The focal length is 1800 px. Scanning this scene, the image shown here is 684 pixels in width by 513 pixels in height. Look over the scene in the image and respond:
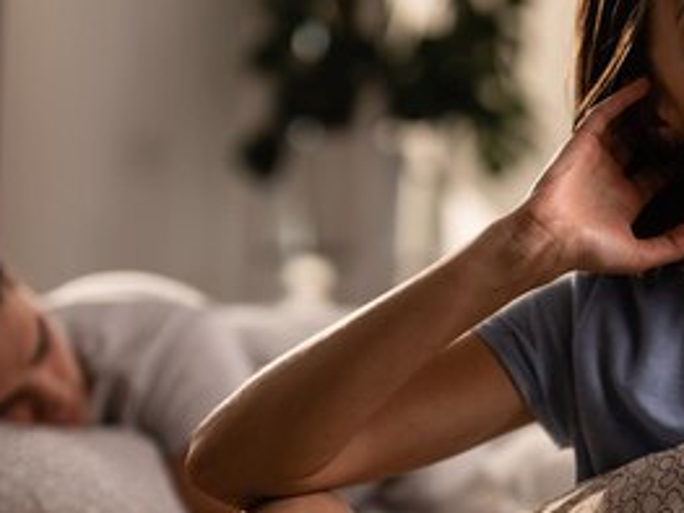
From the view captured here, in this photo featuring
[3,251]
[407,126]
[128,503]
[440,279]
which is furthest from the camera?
[407,126]

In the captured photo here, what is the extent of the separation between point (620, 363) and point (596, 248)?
0.32ft

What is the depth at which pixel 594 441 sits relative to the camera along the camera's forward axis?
1359mm

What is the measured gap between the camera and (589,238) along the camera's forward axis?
1.31 metres

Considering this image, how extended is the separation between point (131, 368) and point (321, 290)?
2.74 metres

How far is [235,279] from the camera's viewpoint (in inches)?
198

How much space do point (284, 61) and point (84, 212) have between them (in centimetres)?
82

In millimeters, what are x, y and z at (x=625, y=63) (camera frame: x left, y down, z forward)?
(-220, -149, 1394)

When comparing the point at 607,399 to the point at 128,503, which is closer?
the point at 607,399

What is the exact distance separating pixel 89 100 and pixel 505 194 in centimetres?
180

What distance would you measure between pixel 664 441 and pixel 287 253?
3633 millimetres

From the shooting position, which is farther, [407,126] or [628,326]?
[407,126]

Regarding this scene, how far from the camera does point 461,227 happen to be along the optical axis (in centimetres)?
565

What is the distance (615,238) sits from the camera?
4.35ft

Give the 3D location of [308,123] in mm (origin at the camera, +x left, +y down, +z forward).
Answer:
(91, -359, 4902)

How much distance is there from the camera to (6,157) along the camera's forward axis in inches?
160

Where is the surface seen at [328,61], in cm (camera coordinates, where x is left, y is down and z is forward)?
(3, -51, 473)

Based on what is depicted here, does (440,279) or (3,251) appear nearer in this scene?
(440,279)

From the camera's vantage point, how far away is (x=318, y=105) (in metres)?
4.73

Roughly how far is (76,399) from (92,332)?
0.42 ft

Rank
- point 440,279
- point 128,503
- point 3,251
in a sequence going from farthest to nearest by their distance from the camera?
point 3,251 → point 128,503 → point 440,279

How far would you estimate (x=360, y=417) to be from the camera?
128 cm

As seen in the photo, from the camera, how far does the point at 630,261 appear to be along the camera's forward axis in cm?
132
